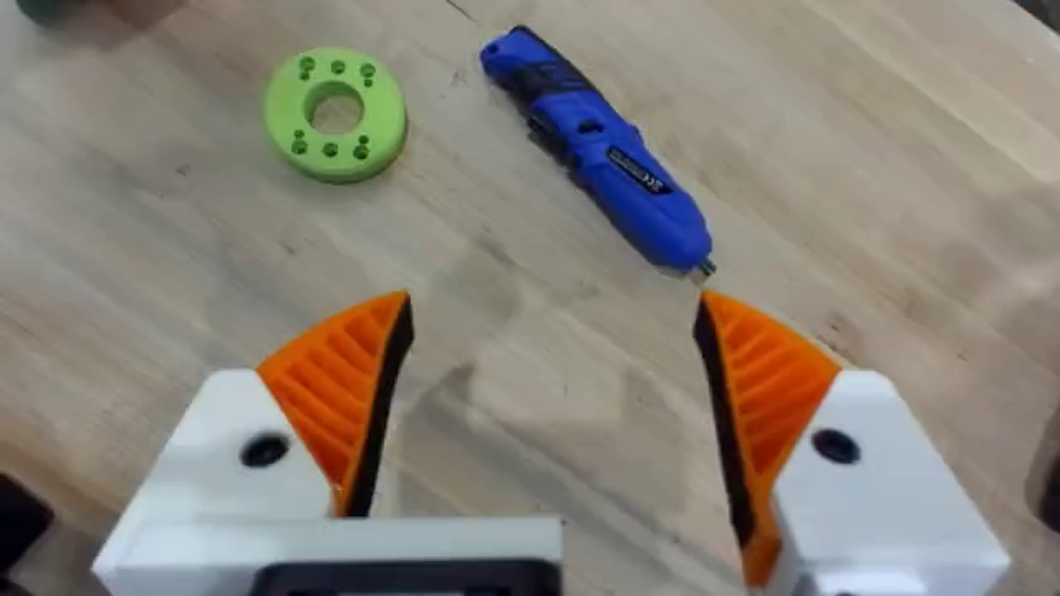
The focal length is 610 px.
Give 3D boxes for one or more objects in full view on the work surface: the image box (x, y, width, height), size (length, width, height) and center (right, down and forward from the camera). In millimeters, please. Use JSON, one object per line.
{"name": "green plastic ring", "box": [265, 48, 142, 136], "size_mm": [87, 86, 20], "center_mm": [-127, -118, 402]}
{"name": "blue electric screwdriver", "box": [480, 25, 236, 251], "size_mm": [205, 48, 43], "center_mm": [47, -94, 411]}

